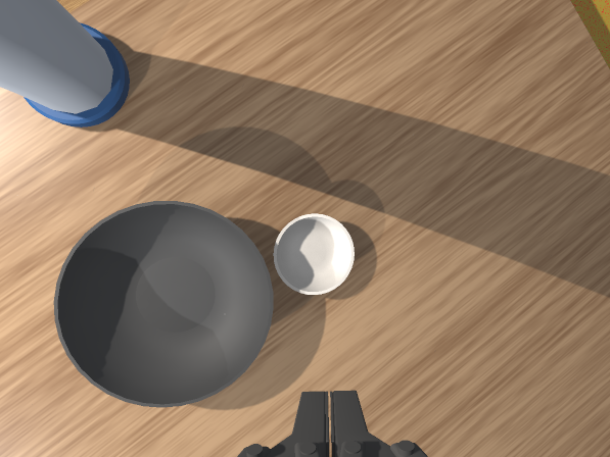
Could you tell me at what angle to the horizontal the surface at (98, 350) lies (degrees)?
51

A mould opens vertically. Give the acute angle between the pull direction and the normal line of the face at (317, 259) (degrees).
0

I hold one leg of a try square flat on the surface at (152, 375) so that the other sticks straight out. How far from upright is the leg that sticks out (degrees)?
48

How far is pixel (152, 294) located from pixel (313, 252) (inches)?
6.3

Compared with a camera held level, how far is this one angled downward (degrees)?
82

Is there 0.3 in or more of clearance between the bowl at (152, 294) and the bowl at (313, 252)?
yes

